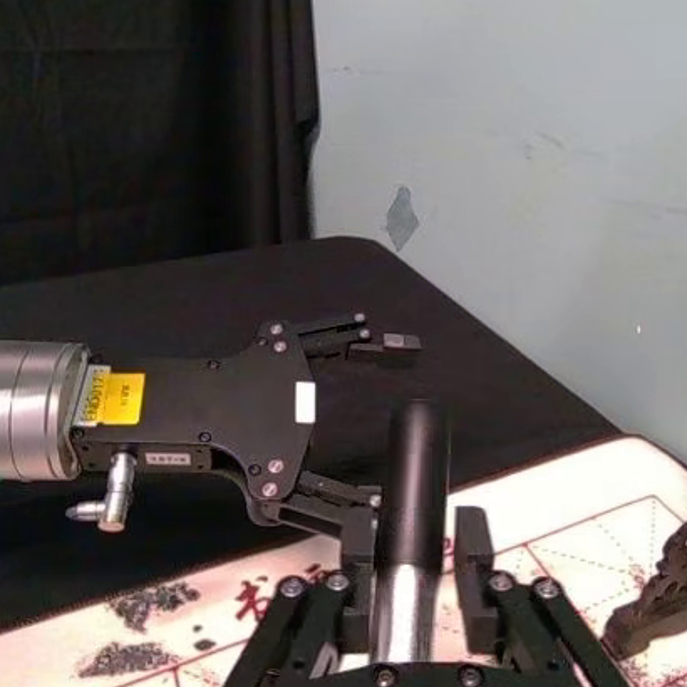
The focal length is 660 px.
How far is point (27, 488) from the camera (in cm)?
40.7
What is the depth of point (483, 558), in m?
0.154
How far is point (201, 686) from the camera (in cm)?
30.0
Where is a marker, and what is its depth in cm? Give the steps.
Position in the image: (416, 473)
Edges: (379, 529), (442, 535)
Size in the image = sqrt((442 - 379)^2 + (535 - 529)^2) = 63 px
Real size ≈ 1.6 cm
Depth = focal length * real size / size in the image = 660 * 1.6 / 63 = 16.8 cm
